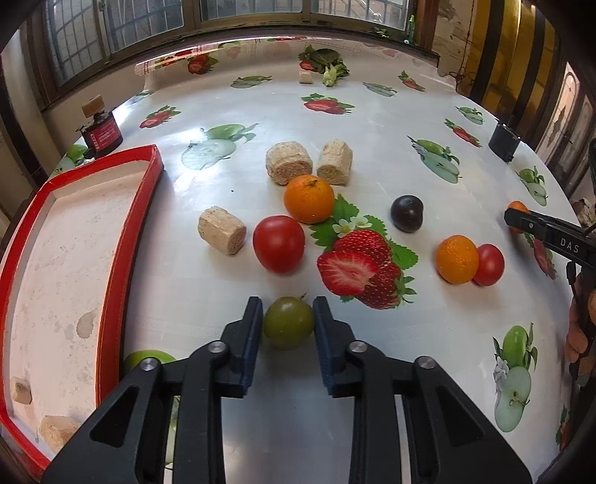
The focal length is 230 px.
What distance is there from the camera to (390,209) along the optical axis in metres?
0.172

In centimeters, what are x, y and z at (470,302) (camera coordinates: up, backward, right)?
(-4.3, -12.5, 13.5)

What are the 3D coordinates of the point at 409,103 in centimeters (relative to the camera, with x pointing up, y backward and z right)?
(27.1, -33.4, 23.7)

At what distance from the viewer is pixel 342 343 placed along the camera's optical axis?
0.268 feet

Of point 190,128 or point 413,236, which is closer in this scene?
point 413,236

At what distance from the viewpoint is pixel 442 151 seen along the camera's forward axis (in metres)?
0.236

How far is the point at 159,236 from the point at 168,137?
0.167 meters

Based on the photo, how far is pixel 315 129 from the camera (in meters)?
0.242

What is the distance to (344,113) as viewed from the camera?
272 millimetres

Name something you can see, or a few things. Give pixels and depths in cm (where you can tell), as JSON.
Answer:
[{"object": "dark plum", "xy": [407, 213], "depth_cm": 14.8}, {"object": "small red tomato", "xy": [490, 265]}, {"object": "red-rimmed tray", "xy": [129, 231], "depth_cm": 13.1}, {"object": "green tomato", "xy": [287, 322], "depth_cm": 10.3}, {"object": "red-black jar", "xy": [102, 133]}]

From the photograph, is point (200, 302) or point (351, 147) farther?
point (351, 147)

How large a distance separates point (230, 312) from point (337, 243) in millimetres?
83

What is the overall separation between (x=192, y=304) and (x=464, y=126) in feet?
1.762

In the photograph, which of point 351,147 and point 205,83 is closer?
point 351,147

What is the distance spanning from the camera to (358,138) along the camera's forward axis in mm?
233

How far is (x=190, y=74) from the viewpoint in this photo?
0.398 m

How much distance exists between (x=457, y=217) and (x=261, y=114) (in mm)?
258

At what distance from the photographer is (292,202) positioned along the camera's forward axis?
5.87 inches
